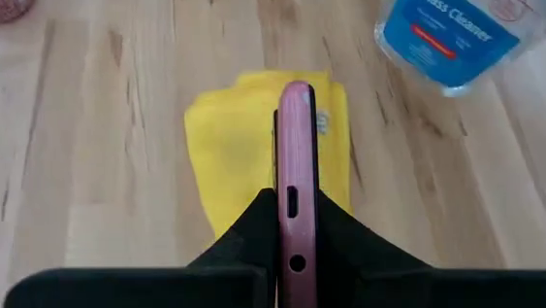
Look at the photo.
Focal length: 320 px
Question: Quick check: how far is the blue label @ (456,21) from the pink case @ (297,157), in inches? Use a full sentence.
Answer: distance from the blue label @ (456,21) to the pink case @ (297,157) is roughly 8.8 inches

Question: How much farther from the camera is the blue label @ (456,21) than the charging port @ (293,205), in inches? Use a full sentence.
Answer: Relative to the charging port @ (293,205), the blue label @ (456,21) is further back by 6.1 inches.

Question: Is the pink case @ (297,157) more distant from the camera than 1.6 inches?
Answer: Yes

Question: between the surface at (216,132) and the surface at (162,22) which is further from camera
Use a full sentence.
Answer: As for the surface at (216,132) and the surface at (162,22), the farther away is the surface at (162,22).

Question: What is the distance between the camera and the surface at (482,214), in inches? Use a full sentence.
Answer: In this image, the depth of the surface at (482,214) is roughly 10.5 inches.

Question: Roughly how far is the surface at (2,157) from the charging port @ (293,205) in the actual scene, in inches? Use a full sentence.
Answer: The distance separating the surface at (2,157) and the charging port @ (293,205) is roughly 12.0 inches.

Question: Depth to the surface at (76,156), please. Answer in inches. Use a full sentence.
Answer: The surface at (76,156) lies at roughly 10.6 inches from the camera.

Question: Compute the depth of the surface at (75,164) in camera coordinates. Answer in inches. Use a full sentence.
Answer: The distance from the camera to the surface at (75,164) is 10.5 inches.

